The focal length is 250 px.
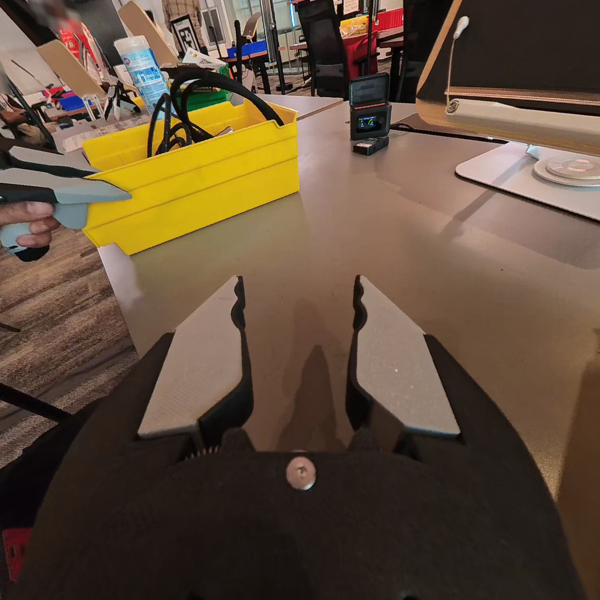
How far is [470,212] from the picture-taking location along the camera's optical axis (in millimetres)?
293

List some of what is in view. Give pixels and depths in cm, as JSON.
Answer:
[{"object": "lit screen", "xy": [370, 120], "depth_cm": 48.3}, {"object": "bin", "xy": [194, 194], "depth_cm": 31.8}]

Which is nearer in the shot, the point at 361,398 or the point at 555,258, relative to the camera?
the point at 361,398

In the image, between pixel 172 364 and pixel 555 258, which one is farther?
pixel 555 258

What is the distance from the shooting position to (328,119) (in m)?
0.647

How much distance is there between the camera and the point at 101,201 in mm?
264

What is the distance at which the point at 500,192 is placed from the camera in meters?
0.312

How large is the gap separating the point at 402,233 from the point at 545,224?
140mm

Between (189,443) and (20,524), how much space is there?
0.361 metres

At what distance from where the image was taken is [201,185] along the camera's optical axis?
0.315m

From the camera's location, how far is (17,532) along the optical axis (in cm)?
23.5

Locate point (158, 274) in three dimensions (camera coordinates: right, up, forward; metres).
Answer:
(-0.171, 0.031, 0.305)

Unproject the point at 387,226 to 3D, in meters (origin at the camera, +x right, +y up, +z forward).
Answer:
(0.105, 0.088, 0.299)

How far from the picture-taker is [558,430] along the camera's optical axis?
144mm

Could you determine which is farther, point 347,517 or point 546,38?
point 546,38

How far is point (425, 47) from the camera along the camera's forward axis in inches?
64.43

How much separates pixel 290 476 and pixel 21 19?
6.956 feet

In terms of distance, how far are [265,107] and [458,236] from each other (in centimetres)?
27.1
